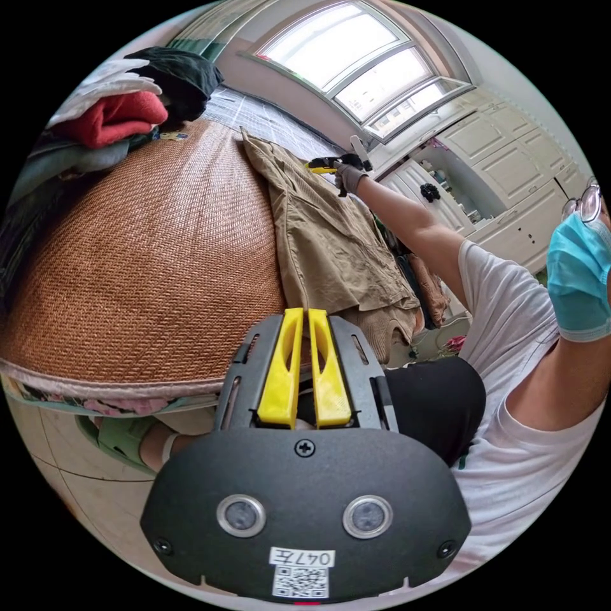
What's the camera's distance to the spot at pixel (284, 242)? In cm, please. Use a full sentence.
The distance from the camera to the spot at pixel (284, 242) is 41.9cm.
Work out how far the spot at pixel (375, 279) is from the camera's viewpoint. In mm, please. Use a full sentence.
The spot at pixel (375, 279) has a depth from the camera of 773mm.
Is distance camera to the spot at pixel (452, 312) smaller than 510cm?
yes
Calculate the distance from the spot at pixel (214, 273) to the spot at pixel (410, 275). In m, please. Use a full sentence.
The spot at pixel (214, 273) and the spot at pixel (410, 275) are 1.459m apart.
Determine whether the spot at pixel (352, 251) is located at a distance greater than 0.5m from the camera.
yes
